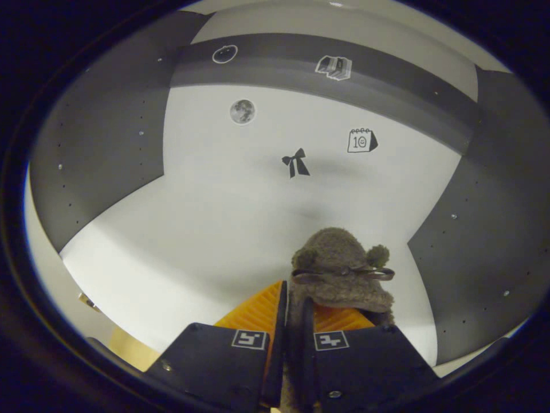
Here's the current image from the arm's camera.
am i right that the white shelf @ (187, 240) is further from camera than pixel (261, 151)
No

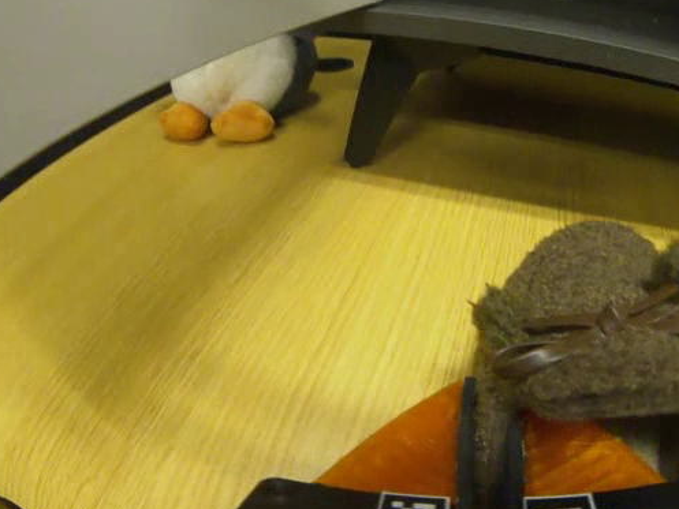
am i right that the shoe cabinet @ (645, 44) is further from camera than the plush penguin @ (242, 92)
No

